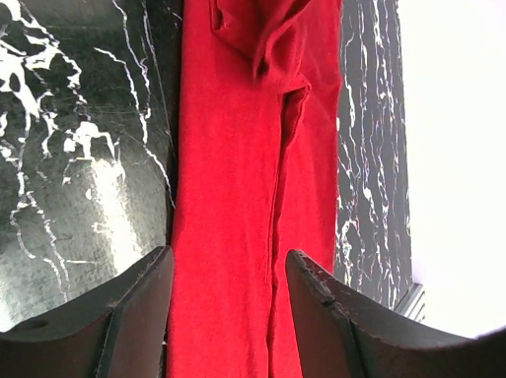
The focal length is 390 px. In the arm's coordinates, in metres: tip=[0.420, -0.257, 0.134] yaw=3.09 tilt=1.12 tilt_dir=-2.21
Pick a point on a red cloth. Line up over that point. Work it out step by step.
Red cloth: at (257, 173)
Where the gripper would land: (76, 237)
Offset right in the image ≈ 0.162 m
Offset up in the image ≈ 0.047 m
Image right, in the arm's axes = (cos(yaw), sin(yaw)) = (cos(3.09), sin(3.09)) = (-0.999, 0.052)
Image up, in the arm's axes = (-sin(yaw), cos(yaw)) = (-0.052, -0.999)
Move = offset right · image right + offset up · image up = 0.162 · (-0.999, 0.052) + 0.047 · (-0.052, -0.999) = (-0.164, -0.039) m
New position = tip + move = (0.420, -0.257) + (-0.164, -0.039) = (0.256, -0.296) m
Length of the move = √((-0.164)² + (-0.039)²) = 0.169 m
Lined up to begin with (within 0.02 m)? 0.169 ≥ 0.02, so no
